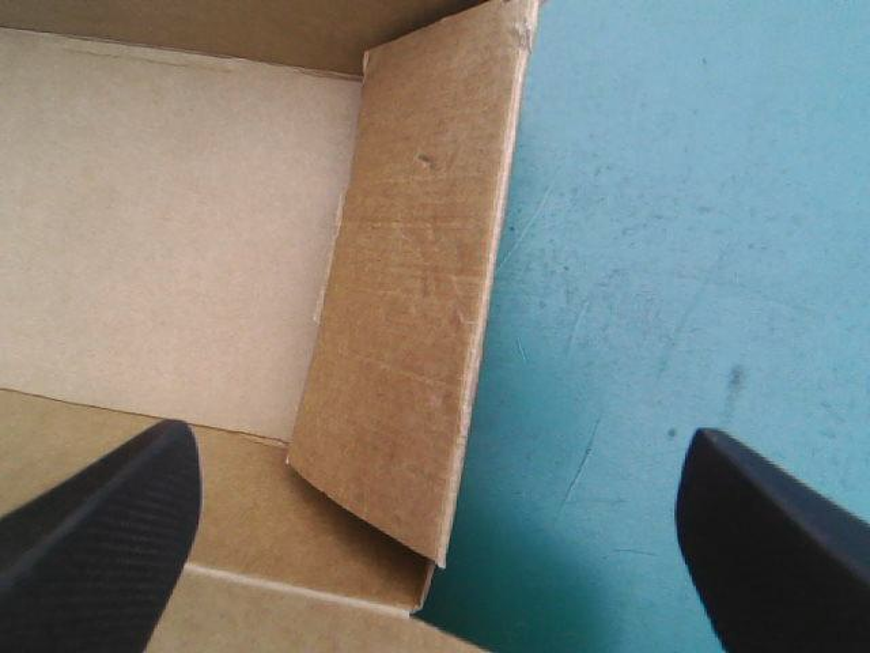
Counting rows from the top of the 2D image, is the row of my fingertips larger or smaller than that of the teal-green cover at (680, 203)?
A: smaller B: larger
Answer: B
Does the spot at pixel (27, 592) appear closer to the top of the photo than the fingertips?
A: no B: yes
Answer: A
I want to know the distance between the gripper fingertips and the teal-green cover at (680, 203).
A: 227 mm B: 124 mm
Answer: A
